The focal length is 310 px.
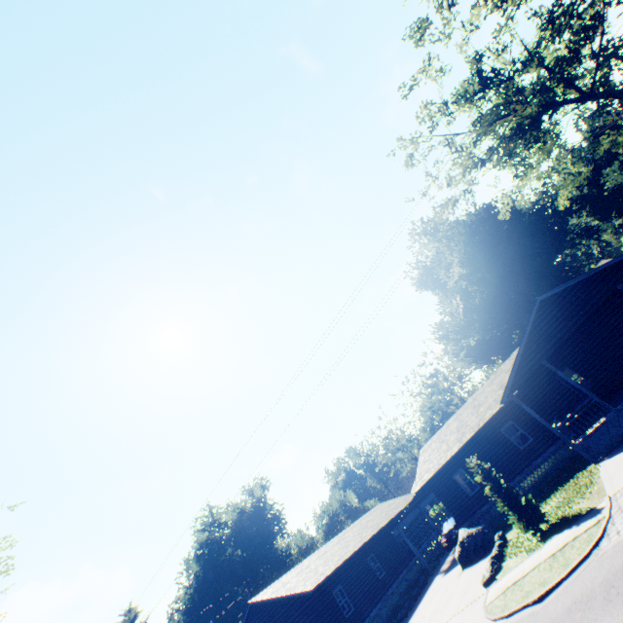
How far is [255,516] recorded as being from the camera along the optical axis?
71188mm

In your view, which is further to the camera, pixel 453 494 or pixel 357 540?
pixel 357 540

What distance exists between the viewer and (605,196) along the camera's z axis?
156 ft

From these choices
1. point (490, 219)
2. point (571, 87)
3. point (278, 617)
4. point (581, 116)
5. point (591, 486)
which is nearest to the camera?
point (591, 486)

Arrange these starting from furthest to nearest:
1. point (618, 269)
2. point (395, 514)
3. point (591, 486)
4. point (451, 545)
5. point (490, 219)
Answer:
1. point (490, 219)
2. point (395, 514)
3. point (451, 545)
4. point (618, 269)
5. point (591, 486)

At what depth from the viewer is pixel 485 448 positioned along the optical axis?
870 inches

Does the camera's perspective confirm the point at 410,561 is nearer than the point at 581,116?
Yes

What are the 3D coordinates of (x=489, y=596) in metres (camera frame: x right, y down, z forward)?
(6.85, 10.98, 12.01)

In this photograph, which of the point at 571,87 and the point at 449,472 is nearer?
the point at 571,87

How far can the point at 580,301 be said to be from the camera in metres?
16.1

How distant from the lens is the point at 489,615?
1069 centimetres

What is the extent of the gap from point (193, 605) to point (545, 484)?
71.9m

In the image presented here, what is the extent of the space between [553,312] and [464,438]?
10701mm

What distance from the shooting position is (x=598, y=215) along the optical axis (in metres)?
50.1

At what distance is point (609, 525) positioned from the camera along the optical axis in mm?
9500

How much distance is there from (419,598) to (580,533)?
52.3 feet

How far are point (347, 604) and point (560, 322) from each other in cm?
3166

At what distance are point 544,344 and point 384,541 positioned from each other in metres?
23.4

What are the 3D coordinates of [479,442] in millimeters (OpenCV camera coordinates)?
(12053, 9398, 22359)

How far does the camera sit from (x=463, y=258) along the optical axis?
121 feet

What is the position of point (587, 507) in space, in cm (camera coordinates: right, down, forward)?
(1044, 742, 1179)

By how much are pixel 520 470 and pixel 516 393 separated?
5.23 m

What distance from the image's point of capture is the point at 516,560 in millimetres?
13125
